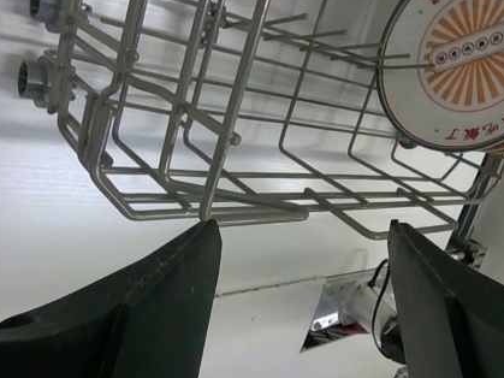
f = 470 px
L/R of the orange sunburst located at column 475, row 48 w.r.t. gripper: Right
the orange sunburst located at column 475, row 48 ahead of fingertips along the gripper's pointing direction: 0.301 m
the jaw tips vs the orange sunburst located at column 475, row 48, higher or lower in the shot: Lower
